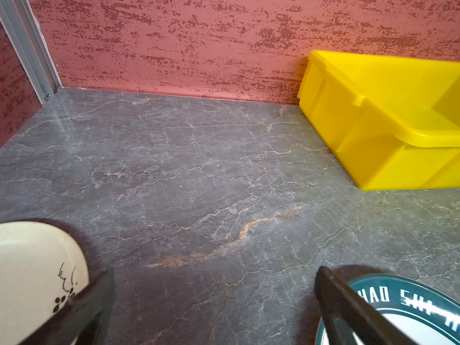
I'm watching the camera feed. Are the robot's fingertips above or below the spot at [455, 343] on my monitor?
above

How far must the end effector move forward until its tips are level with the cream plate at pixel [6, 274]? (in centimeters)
4.7

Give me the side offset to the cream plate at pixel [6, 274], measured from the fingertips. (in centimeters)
17.2 left

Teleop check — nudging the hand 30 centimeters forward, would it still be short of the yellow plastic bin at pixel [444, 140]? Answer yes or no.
no

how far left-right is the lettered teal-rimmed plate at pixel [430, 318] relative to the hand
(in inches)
7.2 right

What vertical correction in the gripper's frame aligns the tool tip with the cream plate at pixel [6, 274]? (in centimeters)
6.3 down

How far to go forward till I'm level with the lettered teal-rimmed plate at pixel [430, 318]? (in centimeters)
3.5

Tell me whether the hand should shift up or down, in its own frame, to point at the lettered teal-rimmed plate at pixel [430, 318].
down

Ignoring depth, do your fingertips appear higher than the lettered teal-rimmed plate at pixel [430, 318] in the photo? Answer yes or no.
yes

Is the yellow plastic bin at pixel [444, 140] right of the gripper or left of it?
right

